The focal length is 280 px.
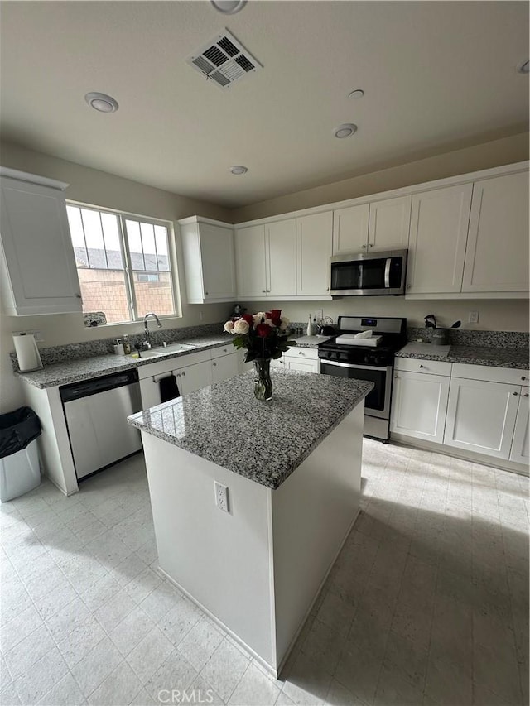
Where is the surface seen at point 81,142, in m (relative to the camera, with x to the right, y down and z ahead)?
(-1.45, -1.66, 2.24)

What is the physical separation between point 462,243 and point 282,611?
2.93 meters

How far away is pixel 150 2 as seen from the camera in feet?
3.92

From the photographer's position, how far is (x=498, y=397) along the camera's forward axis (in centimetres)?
227

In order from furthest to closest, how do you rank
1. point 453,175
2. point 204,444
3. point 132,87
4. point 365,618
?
point 453,175
point 132,87
point 365,618
point 204,444

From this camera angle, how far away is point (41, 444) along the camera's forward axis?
7.88 ft

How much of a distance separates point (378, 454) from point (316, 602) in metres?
1.54

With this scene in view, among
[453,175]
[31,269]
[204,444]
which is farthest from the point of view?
[453,175]

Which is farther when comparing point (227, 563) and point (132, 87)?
point (132, 87)

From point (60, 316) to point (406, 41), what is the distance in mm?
3101

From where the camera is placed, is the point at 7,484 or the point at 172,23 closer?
the point at 172,23

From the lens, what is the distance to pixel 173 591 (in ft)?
5.00

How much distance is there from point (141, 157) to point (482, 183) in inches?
115

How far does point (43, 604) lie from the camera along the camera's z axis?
1.48 metres

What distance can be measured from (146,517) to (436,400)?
257 cm

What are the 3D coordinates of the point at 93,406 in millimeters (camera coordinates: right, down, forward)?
(-1427, 447, 2355)

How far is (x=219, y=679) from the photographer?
1166 mm

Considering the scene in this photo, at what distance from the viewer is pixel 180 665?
3.99 ft

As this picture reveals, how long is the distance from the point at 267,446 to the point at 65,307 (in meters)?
2.24

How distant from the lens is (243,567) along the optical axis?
1.17 metres

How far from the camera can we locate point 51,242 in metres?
2.28

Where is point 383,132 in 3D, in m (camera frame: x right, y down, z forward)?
(0.94, -1.76, 2.25)

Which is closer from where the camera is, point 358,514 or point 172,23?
point 172,23
